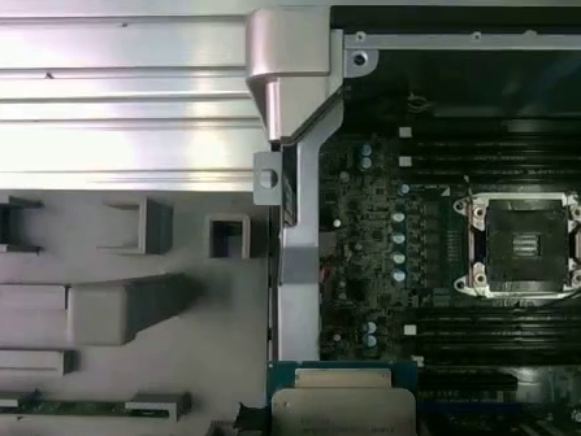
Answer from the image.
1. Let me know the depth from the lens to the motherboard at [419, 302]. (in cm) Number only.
36.0
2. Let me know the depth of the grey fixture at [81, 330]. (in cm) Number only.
24.3
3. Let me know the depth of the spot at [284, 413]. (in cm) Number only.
15.1
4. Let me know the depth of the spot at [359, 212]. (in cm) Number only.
36.7
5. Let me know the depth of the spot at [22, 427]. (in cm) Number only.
37.9
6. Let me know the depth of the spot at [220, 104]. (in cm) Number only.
39.4
